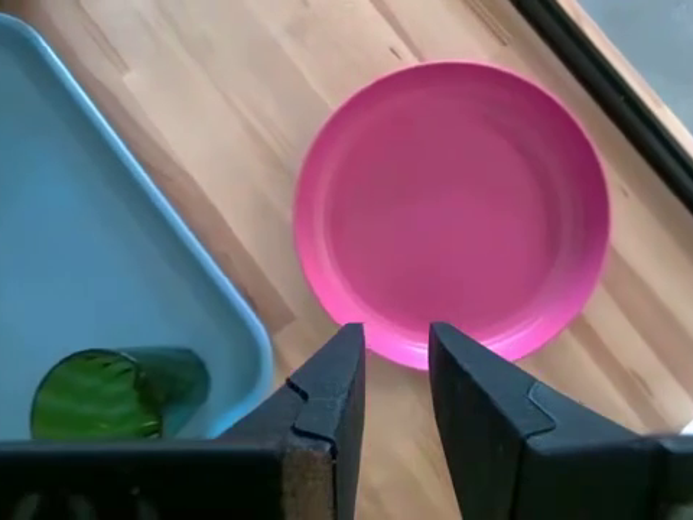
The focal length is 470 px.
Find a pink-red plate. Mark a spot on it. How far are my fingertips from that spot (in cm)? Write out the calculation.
Where the fingertips would meet: pixel (402, 340), depth ≈ 10.9 cm
Pink-red plate: pixel (452, 210), depth ≈ 40.0 cm
Forward = object depth - fingertip depth = 40.0 - 10.9 = 29.1 cm
Right of the fingertips ≈ 7.1 cm
Down from the fingertips ≈ -6.2 cm
Straight-line distance = √(forward² + right² + down²) = √(29.1² + 7.1² + (-6.2)²) = 30.6 cm
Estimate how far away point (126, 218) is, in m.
0.422
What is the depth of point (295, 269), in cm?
41.2
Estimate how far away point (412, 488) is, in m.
0.396
